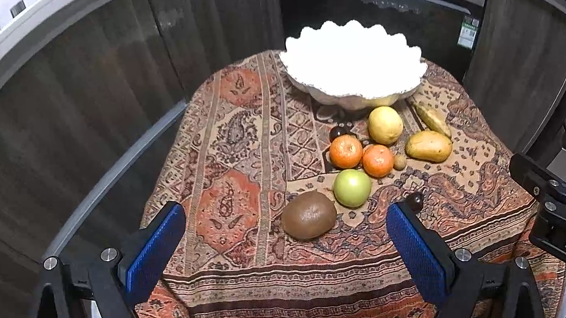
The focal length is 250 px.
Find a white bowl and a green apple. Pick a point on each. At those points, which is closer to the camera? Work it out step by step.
White bowl: pixel (353, 67), depth ≈ 50.6 cm
Green apple: pixel (351, 187), depth ≈ 28.3 cm
Depths: 28.3 < 50.6
Answer: green apple
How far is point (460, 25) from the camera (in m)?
0.450
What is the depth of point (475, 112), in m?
0.392
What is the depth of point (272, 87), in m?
0.497
